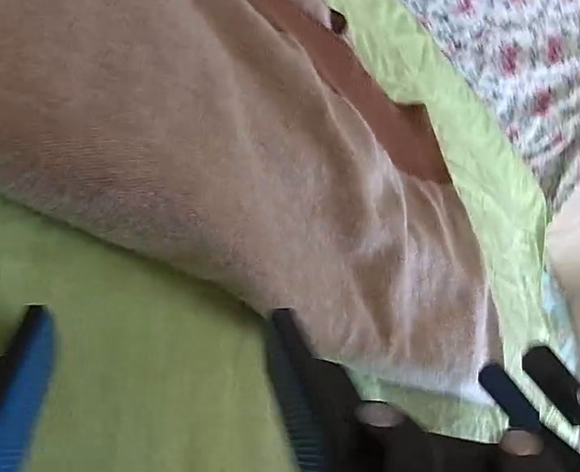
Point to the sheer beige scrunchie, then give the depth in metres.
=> I can't answer that: there isn't a sheer beige scrunchie in the photo.
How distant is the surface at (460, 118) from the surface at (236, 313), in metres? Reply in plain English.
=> ~0.595 m
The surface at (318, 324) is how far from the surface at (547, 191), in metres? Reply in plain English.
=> Approximately 0.962 m.
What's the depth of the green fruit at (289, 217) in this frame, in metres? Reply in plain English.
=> There isn't a green fruit in this view.
